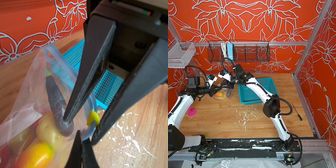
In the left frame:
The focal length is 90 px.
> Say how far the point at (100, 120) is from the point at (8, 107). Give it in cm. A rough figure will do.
37 cm
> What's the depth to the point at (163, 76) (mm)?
57 mm
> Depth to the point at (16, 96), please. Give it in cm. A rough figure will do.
34 cm
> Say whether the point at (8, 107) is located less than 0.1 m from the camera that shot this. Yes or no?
no
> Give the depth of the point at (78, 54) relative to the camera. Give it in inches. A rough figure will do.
18 in
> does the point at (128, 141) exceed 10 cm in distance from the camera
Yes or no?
yes
